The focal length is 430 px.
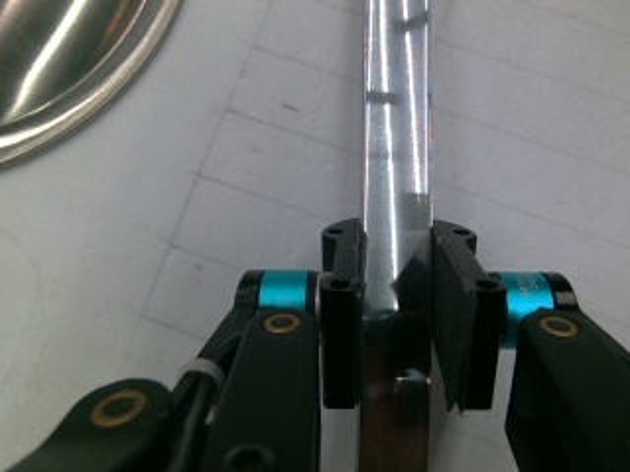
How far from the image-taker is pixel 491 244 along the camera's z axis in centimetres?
10.9

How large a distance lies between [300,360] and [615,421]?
0.04m

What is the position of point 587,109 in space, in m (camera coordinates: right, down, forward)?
(0.076, -0.035, 0.111)

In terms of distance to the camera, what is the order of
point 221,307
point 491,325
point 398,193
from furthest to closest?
point 221,307 → point 398,193 → point 491,325

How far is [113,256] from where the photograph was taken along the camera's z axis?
0.12m

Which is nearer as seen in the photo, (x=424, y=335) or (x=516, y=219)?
(x=424, y=335)

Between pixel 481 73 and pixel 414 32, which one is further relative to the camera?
pixel 481 73

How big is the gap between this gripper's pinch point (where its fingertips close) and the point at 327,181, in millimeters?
28

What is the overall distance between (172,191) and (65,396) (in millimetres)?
58

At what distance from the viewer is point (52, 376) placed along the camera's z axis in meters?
0.11

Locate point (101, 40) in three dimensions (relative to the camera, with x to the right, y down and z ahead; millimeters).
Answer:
(-57, -53, 121)

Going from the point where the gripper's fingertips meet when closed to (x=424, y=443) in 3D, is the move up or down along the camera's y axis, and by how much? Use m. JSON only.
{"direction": "down", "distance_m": 0.034}

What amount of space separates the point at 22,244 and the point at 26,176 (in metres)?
0.02

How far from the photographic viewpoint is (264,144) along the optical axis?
11.7 cm

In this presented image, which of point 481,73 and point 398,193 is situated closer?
point 398,193

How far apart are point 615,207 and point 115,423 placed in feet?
0.40

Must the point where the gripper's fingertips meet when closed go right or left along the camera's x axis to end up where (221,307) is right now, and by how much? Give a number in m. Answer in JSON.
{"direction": "left", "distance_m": 0.044}

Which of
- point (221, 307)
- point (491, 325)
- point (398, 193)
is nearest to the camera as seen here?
point (491, 325)

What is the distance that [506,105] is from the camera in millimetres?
113

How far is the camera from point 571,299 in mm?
71

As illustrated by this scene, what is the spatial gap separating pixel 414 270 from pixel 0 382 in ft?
0.35

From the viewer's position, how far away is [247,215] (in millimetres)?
115

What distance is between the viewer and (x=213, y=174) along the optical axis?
0.12 meters

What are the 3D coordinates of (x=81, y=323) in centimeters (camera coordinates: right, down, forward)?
(-5.9, 2.2, 11.5)

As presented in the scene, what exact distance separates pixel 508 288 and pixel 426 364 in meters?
0.02

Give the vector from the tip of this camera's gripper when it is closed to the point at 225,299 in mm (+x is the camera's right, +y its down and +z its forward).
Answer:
(-43, 9, 1)

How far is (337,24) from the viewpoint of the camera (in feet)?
0.39
